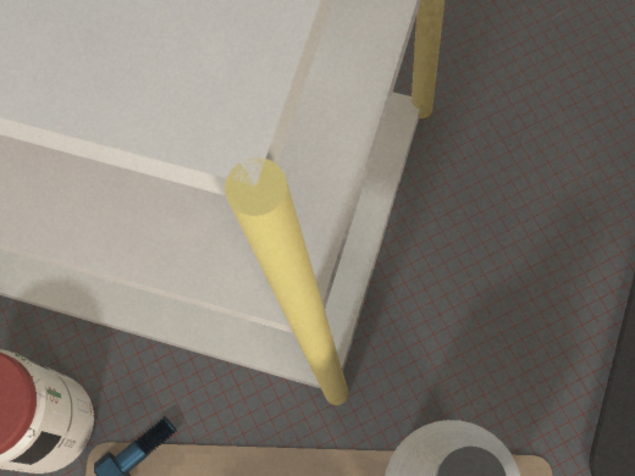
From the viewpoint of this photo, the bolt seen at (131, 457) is 677 millimetres away.
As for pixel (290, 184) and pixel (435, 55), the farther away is pixel (435, 55).
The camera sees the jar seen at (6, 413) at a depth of 585 millimetres.
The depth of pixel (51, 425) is 621 millimetres.
